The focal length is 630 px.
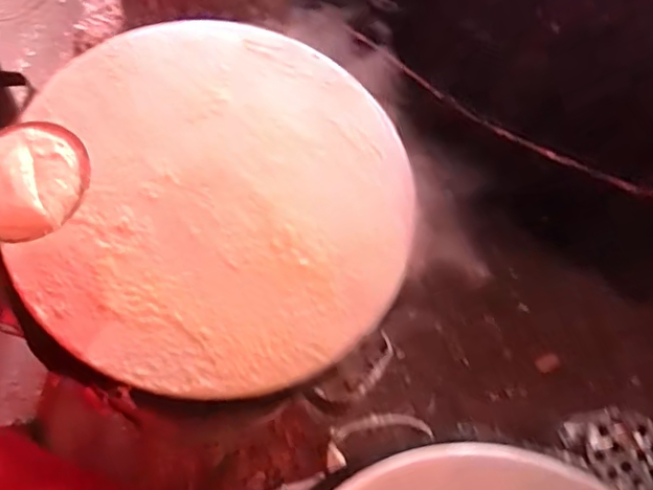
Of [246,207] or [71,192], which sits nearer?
[71,192]

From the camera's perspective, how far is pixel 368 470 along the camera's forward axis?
19.75 inches

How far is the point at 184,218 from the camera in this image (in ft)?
1.77

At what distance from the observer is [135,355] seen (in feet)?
1.62

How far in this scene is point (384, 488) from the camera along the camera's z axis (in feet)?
1.63

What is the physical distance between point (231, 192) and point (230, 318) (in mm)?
116

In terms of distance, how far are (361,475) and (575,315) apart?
1119 millimetres

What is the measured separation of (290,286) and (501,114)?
81.0cm

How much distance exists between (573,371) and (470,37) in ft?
2.47

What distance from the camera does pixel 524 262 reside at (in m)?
1.52

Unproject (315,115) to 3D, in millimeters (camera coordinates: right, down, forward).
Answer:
(-15, -127, 624)

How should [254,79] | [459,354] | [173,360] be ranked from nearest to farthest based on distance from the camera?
[173,360] < [254,79] < [459,354]

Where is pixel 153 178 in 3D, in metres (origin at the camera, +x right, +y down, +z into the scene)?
(-0.156, -0.060, 0.543)

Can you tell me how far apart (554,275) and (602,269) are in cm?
9.8

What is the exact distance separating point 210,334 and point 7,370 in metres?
0.92

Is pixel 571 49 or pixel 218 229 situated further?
pixel 571 49

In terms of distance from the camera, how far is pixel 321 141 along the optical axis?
612 mm

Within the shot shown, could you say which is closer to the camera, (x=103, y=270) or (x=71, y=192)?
(x=71, y=192)

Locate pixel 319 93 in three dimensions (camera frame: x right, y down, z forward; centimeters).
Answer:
(-1.1, -15.2, 63.8)

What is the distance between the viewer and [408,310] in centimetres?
140.2

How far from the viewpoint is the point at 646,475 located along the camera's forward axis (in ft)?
2.78

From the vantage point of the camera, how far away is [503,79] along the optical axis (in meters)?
1.16

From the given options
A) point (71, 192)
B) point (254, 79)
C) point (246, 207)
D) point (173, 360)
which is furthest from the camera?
point (254, 79)
